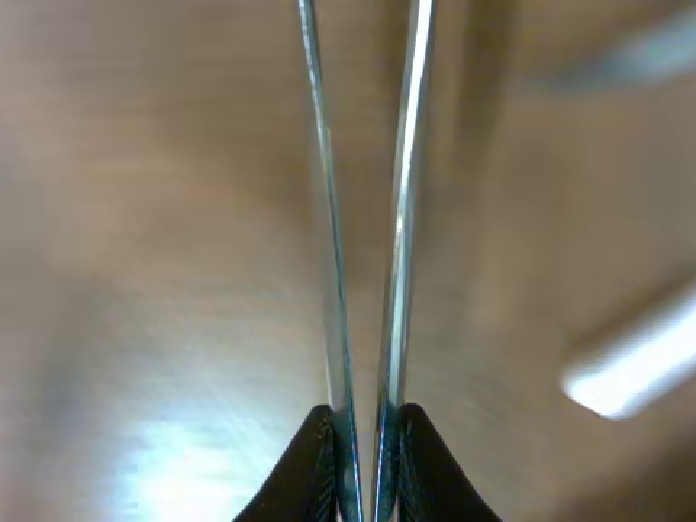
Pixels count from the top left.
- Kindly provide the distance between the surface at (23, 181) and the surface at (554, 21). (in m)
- 0.114 meters
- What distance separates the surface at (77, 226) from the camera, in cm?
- 9.5 centimeters
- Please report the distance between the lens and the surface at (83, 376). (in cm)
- 10.6 centimeters
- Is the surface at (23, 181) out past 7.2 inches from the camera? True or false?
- false
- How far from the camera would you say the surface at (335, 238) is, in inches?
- 4.3 inches
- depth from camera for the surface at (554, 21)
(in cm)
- 10.3 centimeters
